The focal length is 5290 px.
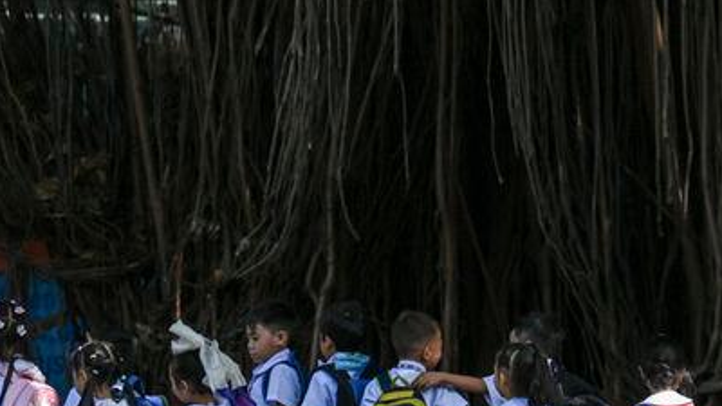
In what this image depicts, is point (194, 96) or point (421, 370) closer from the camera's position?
point (421, 370)

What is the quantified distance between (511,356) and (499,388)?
0.41 m

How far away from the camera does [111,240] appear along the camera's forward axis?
2441 cm

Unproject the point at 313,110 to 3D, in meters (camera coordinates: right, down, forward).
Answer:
(-0.20, -0.39, 22.49)

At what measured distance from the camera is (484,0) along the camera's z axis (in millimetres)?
24240

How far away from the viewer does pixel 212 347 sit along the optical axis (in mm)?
20083

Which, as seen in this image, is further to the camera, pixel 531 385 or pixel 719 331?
pixel 719 331

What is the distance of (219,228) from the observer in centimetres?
2384

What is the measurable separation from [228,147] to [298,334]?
1.05 meters

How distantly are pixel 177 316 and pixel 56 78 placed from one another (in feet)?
3.98

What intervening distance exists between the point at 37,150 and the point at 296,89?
2.15m

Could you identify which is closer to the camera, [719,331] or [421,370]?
[421,370]

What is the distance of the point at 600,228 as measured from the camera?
2316 cm

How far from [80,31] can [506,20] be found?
9.80 feet

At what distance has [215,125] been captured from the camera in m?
23.5

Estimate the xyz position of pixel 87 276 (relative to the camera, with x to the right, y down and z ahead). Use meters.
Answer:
(-1.26, 0.34, 24.36)

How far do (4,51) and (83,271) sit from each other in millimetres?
1082

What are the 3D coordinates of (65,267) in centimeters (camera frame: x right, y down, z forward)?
(-137, 30, 2450)

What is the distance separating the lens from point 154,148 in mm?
24101

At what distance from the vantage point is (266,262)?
23.4m

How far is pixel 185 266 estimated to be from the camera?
24.1 metres
